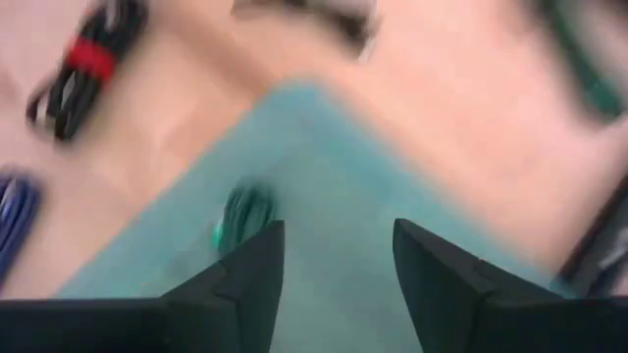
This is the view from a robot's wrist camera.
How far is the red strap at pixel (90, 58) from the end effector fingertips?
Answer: ~228mm
